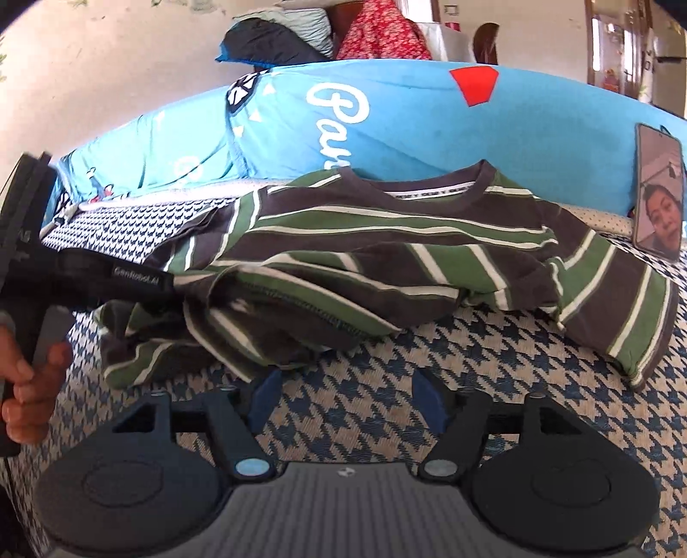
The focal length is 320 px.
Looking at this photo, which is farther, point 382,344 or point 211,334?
point 382,344

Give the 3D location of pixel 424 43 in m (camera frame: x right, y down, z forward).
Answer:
(0.313, -1.019, 0.949)

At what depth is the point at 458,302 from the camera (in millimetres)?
201

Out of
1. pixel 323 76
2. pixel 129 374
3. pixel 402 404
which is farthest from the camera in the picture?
pixel 323 76

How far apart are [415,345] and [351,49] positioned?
1385mm

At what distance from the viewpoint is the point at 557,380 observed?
17.3 centimetres

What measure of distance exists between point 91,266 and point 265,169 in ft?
1.11

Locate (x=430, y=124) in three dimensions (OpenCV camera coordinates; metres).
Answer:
(0.101, -0.206, 0.331)

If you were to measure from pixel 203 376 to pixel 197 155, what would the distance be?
1.371 feet

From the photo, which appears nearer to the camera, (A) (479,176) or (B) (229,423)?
(B) (229,423)

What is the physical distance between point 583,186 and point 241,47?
4.836 ft

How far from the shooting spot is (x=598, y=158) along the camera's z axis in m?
0.26

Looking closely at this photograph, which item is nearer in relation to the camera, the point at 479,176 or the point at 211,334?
the point at 211,334

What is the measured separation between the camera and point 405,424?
17.5 centimetres

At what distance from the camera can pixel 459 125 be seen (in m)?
0.32

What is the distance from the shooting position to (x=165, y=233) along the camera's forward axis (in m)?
0.40

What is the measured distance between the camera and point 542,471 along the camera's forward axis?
0.157 feet

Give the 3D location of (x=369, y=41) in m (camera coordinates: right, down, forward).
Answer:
(0.092, -1.007, 0.958)

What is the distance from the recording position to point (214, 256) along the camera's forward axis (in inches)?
12.25

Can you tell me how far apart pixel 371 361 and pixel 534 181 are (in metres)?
0.29

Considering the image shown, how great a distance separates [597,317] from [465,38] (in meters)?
2.26

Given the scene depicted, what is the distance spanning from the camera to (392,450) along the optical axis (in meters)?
0.16

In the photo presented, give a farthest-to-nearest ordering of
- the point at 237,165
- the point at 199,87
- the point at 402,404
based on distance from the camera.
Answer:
the point at 199,87, the point at 237,165, the point at 402,404
